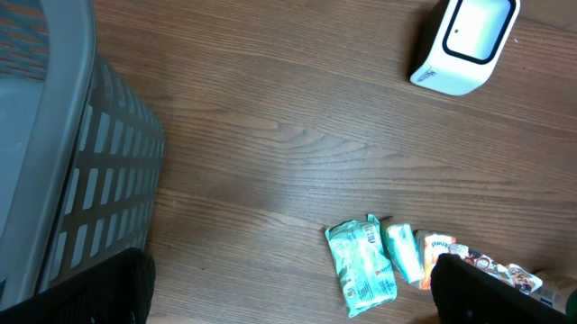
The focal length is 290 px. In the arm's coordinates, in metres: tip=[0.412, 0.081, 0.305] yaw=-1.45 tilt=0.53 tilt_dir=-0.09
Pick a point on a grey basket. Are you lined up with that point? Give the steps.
Grey basket: pixel (103, 208)
Going straight down, the gripper lands at: (262, 200)
Offset right in the picture ≈ -0.117 m
Offset up in the picture ≈ 0.007 m (measured in the arm's xy plane; from this camera angle, the point appears below the landing spot)
Picture right, in the arm's axes = (cos(yaw), sin(yaw)) = (cos(-1.45), sin(-1.45)) = (0.121, -0.993)
Picture up, in the arm's axes = (-sin(yaw), cos(yaw)) = (0.993, 0.121)
Move = offset right × picture right + offset up × picture up = -0.117 × (0.121, -0.993) + 0.007 × (0.993, 0.121) = (-0.007, 0.117) m
New position = tip + move = (0.412, 0.081) + (-0.007, 0.117) = (0.405, 0.198) m
Distance to move = √((-0.007)² + 0.117²) = 0.117 m
Lined up (within 0.02 m)? 0.117 ≥ 0.02, so no
